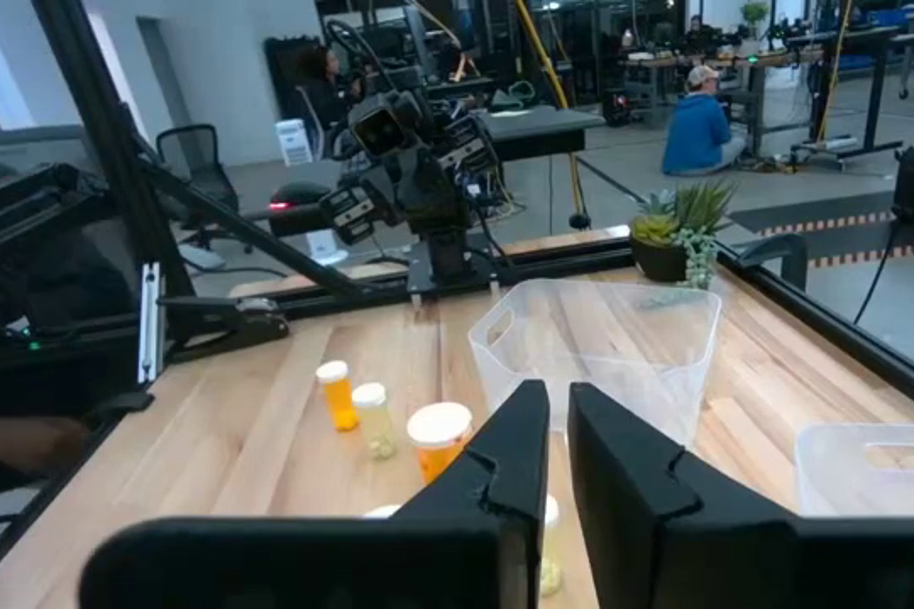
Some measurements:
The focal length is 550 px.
In the photo, does the bottle at (332, 373) appear to the left of the hand?
Options: No | Yes
Yes
Say whether the arm needs to shift left or right to align with the white cap at (440, 422).
Options: right | left
left
How far away along the pointing direction is the bottle at (332, 373) from the gripper fingertips?
Options: 21.9 centimeters | 33.2 centimeters
33.2 centimeters
